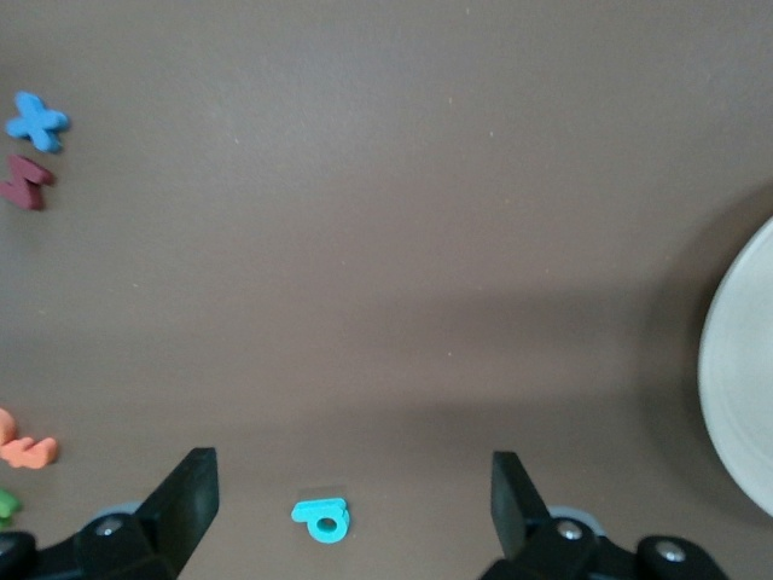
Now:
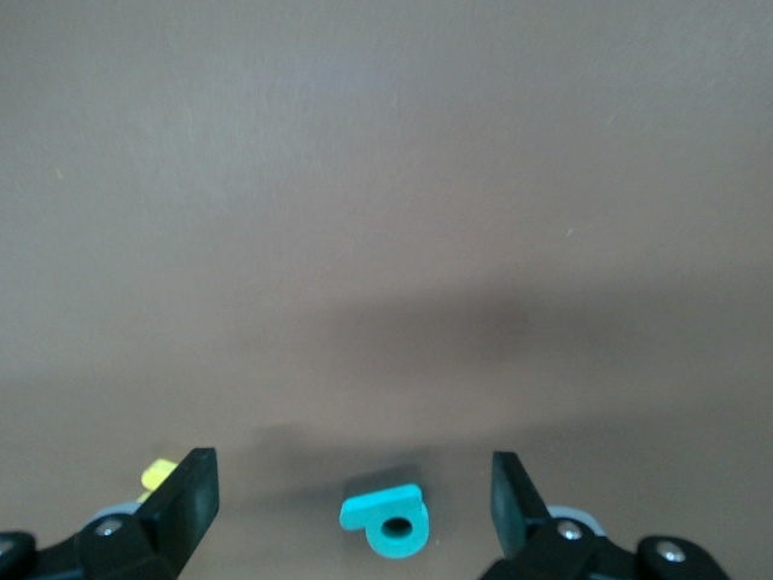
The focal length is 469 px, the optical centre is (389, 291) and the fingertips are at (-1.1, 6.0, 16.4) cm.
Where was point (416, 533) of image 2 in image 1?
[339, 529]
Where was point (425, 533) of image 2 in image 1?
[345, 529]
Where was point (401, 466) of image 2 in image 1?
[334, 485]
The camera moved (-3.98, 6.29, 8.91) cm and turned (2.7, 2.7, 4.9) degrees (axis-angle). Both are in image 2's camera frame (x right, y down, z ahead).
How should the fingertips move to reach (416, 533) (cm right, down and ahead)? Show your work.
In image 1: (339, 529)
Lens distortion: small
Without the rotation = (339, 529) rotated by (-2.7, -2.7, -4.9) degrees = (337, 563)
Parallax in x = 337 - 416 = -79 px
Pixels from centre = 337 - 389 = -52 px
Depth = (focal length * move right - pixels from centre * move ahead) / parallax = (469 * (-3.98) - (-52) * 8.91) / (-79) = (-1866.62 - (-463.32)) / (-79) = -1403.3 / (-79) = 17.8 cm
Right of the camera = (x - centre x) * depth / focal length = (416 - 389) * 17.8 / 469 = 1.0 cm
Down from the camera = (y - centre y) * depth / focal length = (533 - 291) * 17.8 / 469 = 9.2 cm
From the fingertips = (right, down, depth) - fingertips = (1.0, 9.2, 17.8) - (-1.1, 6.0, 16.4) = (2.1, 3.2, 1.4) cm
Between the fingers? no
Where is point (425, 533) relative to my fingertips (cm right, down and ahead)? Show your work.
In image 1: (345, 529)
Lens distortion: small
Without the rotation = (345, 529) rotated by (-2.7, -2.7, -4.9) degrees = (343, 563)
Parallax in x = 343 - 425 = -82 px
Pixels from centre = 343 - 389 = -46 px
Depth = (focal length * move right - pixels from centre * move ahead) / parallax = (469 * (-3.98) - (-46) * 8.91) / (-82) = (-1866.62 - (-409.86)) / (-82) = -1456.76 / (-82) = 17.8 cm
Right of the camera = (x - centre x) * depth / focal length = (425 - 389) * 17.8 / 469 = 1.4 cm
Down from the camera = (y - centre y) * depth / focal length = (533 - 291) * 17.8 / 469 = 9.2 cm
From the fingertips = (right, down, depth) - fingertips = (1.4, 9.2, 17.8) - (-1.1, 6.0, 16.4) = (2.5, 3.2, 1.4) cm
Between the fingers? no
